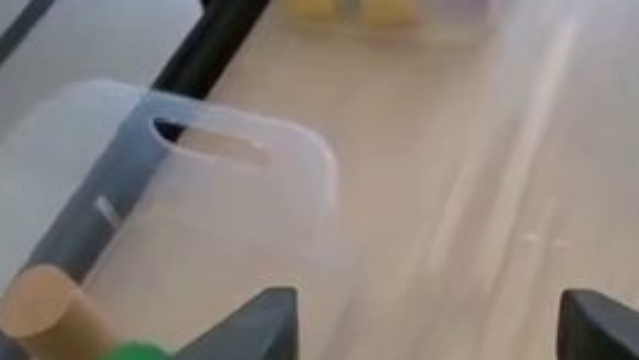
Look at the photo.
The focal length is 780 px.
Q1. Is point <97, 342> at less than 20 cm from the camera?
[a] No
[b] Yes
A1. a

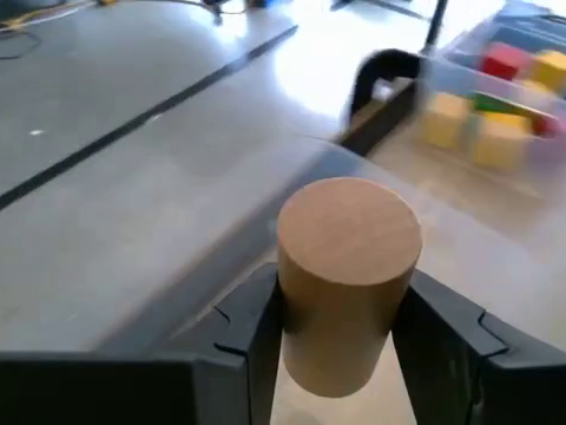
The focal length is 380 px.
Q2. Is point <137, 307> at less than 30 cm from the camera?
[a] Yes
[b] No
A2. a

